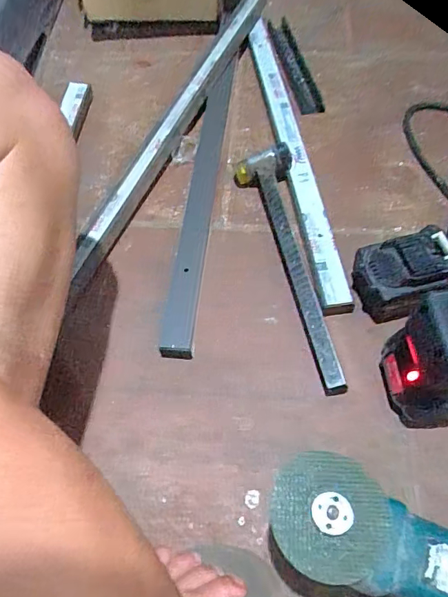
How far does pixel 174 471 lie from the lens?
46.2 cm

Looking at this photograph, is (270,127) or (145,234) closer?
(145,234)

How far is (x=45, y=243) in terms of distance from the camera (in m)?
0.368

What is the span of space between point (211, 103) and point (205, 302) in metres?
0.353

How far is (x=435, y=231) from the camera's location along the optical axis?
518 millimetres

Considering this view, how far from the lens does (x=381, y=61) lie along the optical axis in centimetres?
86.2

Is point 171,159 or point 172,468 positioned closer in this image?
point 172,468

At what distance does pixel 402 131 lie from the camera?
74.3 centimetres

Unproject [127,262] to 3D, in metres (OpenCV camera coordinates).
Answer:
(-0.124, -0.046, 0.600)

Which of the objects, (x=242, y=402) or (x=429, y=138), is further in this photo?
(x=429, y=138)

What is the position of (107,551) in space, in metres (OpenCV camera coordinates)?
(-0.063, 0.138, 0.254)

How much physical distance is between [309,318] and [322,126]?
0.372 m

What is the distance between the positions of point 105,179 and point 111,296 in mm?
205

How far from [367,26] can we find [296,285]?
26.88 inches

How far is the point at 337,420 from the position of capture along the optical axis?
480mm

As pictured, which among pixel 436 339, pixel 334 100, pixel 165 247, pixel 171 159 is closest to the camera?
pixel 436 339

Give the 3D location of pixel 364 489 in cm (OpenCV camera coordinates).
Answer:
(11.0, 14.9, 36.4)

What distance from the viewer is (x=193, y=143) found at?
711 millimetres

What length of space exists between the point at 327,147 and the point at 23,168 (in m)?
0.501

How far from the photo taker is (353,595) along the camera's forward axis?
1.297ft

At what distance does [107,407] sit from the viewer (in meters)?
0.494

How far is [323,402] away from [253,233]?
24.2cm

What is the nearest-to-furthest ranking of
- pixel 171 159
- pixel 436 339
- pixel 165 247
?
pixel 436 339 → pixel 165 247 → pixel 171 159
